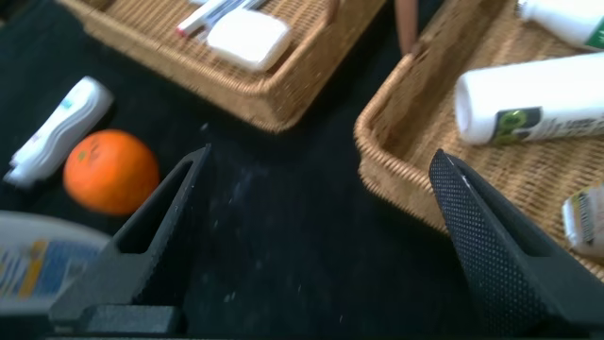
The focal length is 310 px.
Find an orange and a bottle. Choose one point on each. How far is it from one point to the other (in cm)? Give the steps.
Orange: at (111, 169), depth: about 26.1 cm
Bottle: at (533, 100), depth: about 20.6 cm
Offset across the image: about 32.4 cm
Depth offset = 26.1 - 20.6 = 5.5 cm
Distance = sqrt(offset across the image^2 + depth offset^2) = sqrt(32.4^2 + 5.5^2) = 32.9 cm
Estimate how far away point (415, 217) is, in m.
0.248
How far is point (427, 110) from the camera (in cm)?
27.8
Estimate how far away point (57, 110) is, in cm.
35.3
